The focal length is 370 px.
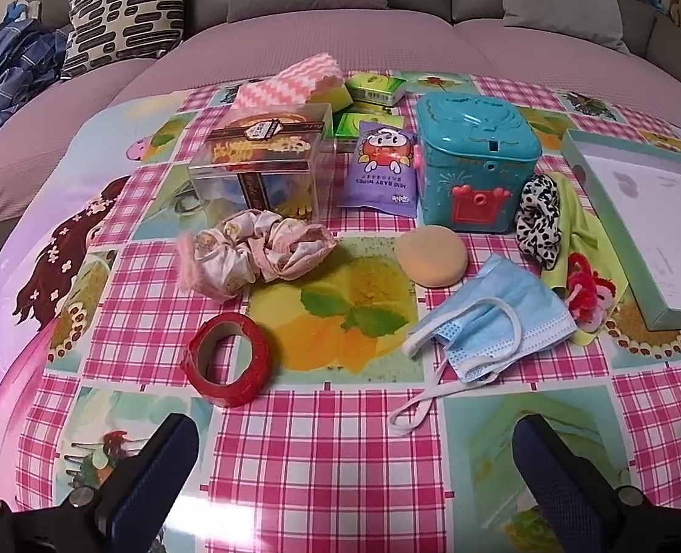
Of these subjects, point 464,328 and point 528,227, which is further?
point 528,227

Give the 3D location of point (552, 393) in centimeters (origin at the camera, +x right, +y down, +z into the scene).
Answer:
(12.6, 6.7, 18.7)

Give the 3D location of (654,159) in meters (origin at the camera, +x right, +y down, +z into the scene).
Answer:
(0.376, -0.154, 0.316)

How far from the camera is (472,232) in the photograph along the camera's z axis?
0.274m

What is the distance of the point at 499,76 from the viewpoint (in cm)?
53.9

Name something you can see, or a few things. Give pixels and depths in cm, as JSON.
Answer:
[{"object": "leopard scrunchie", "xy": [537, 222], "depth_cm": 22.0}, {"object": "teal plastic box", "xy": [476, 161], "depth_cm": 21.2}, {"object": "beige sponge puff", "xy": [431, 258], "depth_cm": 24.1}, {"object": "wipes pack", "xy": [382, 167], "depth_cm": 29.6}, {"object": "red tape roll", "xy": [228, 358], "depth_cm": 21.9}, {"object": "blue face mask", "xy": [495, 319], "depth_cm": 20.0}]

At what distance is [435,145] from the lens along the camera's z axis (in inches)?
8.42

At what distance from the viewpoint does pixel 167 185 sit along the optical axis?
1.109ft

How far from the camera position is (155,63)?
2.201 ft

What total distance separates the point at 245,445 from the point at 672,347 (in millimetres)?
305

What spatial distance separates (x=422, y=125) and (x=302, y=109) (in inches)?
4.59

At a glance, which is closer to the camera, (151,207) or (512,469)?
(512,469)

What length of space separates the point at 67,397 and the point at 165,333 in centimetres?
9.4

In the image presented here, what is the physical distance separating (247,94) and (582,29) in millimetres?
929

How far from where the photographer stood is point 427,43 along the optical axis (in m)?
0.600

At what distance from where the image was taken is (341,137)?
1.088ft

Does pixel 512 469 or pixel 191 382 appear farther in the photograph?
pixel 191 382

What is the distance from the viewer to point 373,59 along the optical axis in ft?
1.771
